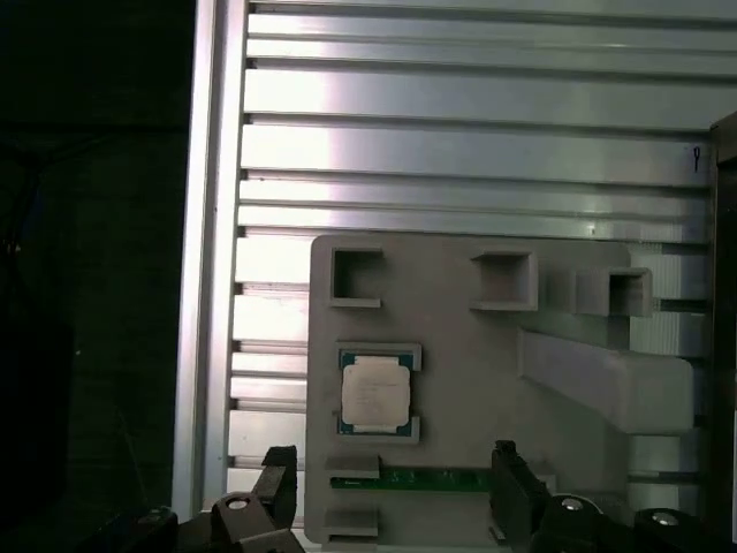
how far away is the spot at pixel (325,504) from the camera in this shot
I need it in mm.
Answer:
I'd say 305 millimetres.
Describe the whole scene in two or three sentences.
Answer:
A grey fixture plate sits on a slotted metal surface, with a processor chip, a green circuit board strip and some grey holders on it. Two dark gripper fingers come in from the bottom of the view. The left side of the picture is mostly dark.
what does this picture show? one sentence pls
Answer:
A robot gripper is above a grey fixture holding computer parts on a metal table.
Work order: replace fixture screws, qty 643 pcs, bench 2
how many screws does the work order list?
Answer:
643 pcs
680 millimetres: is the cpu located at (379,393) farther than that from the camera?
Answer:
Nope
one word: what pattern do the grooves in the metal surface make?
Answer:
Stripes
